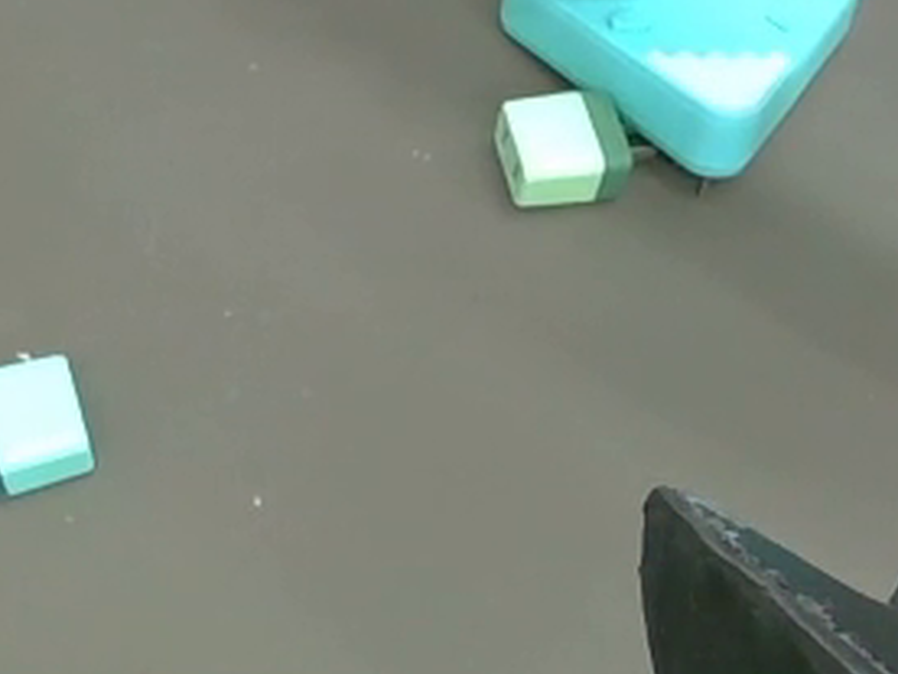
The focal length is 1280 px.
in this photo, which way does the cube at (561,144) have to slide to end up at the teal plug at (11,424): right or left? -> left
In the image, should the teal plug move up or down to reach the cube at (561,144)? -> up
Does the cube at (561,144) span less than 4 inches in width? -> yes
